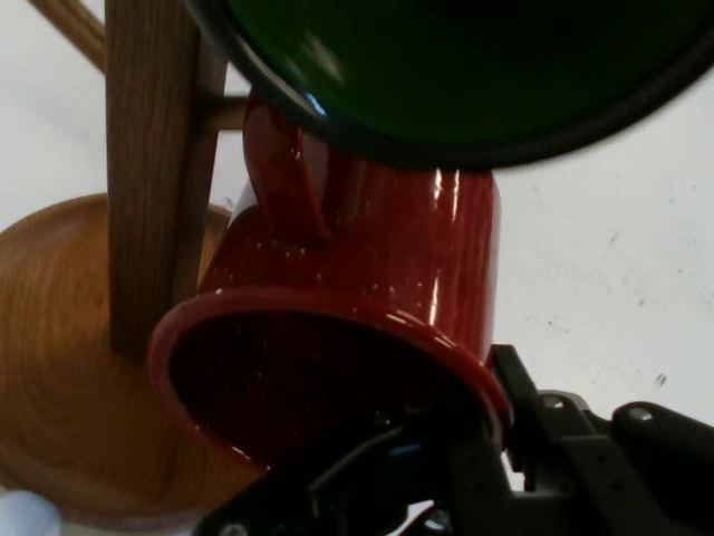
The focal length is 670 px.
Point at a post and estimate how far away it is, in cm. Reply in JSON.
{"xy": [151, 169], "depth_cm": 17.6}
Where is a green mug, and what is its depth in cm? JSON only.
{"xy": [469, 68], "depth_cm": 11.3}
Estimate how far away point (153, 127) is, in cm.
16.6
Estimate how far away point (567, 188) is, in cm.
42.5
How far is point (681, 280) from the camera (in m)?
0.40
